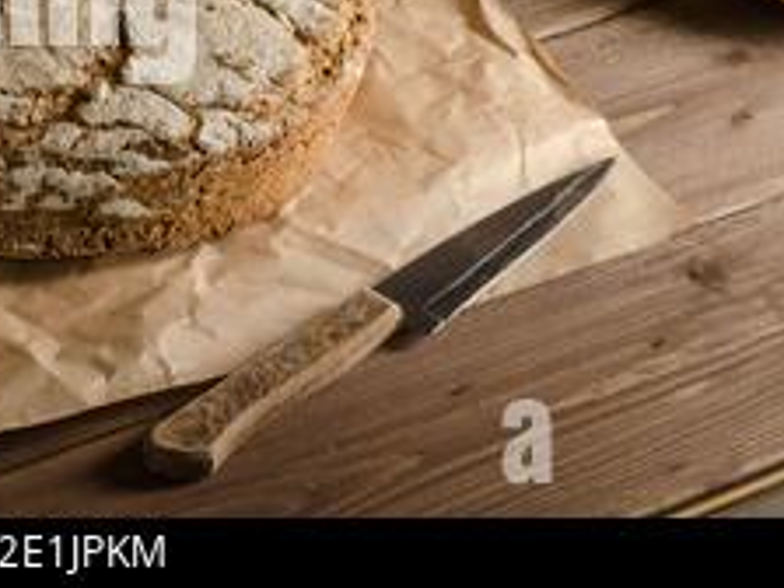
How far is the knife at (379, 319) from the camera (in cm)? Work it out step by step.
Opposite edges: (145, 466), (608, 175)
True size parallel to the image plane ~ 19.4 cm
Size in the image = sqrt((608 - 145)**2 + (466 - 175)**2) = 547 px
Focal length ~ 3340 px
Depth = focal length * true size / size in the image = 3340 * 19.4 / 547 = 118.5 cm
